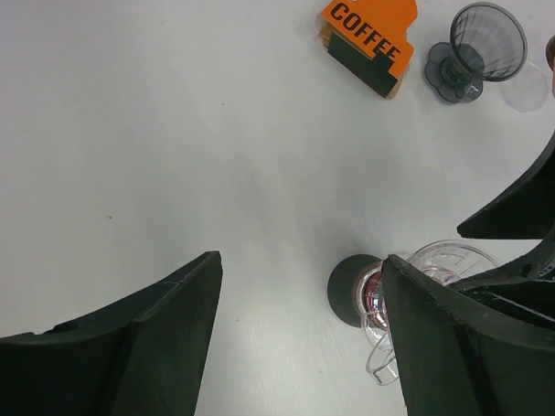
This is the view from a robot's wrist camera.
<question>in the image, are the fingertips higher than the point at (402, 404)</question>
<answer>yes</answer>
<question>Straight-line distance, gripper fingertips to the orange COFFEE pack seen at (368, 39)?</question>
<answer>0.385 m</answer>
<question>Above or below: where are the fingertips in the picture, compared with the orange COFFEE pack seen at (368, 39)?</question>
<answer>below</answer>
